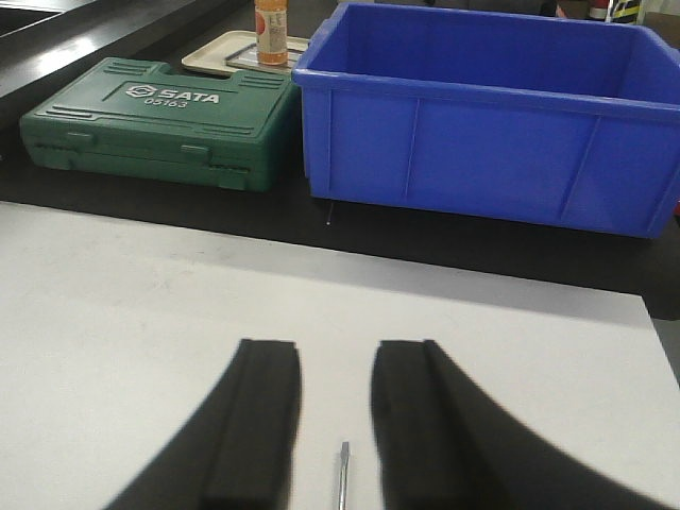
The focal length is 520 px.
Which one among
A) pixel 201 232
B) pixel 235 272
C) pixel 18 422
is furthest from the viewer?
pixel 201 232

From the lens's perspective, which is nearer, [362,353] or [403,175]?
[362,353]

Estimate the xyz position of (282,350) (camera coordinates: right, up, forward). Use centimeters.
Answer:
(-1.2, -2.3, 10.7)

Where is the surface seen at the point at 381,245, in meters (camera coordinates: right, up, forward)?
(0.055, -0.011, 0.668)

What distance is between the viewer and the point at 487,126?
1.950 ft

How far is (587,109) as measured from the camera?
554 millimetres

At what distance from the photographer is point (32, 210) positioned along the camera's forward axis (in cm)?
72.3

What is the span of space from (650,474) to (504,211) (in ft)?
1.051

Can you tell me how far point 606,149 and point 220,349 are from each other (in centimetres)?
47.0

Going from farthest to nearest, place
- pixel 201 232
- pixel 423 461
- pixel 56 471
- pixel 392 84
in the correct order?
pixel 201 232 → pixel 392 84 → pixel 56 471 → pixel 423 461

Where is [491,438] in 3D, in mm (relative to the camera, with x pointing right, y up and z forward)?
(23, -30, 78)

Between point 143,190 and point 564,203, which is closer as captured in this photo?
point 564,203

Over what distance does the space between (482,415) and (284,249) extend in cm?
59.7

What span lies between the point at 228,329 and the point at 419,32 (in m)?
0.574

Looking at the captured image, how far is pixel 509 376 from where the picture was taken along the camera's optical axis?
0.523 m

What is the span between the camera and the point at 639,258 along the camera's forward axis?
63.6 cm

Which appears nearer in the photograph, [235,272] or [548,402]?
[548,402]

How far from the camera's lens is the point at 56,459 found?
1.431 ft

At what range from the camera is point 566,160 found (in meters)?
0.603

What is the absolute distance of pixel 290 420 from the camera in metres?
0.088

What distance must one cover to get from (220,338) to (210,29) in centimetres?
99.7

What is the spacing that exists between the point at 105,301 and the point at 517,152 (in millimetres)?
494

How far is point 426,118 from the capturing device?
60.1cm
